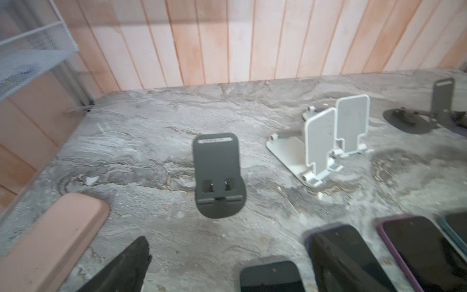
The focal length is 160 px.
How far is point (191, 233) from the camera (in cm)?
22.7
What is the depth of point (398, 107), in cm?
39.9
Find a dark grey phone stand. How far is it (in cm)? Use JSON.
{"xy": [219, 191], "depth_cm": 20.2}
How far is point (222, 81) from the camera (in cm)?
50.0
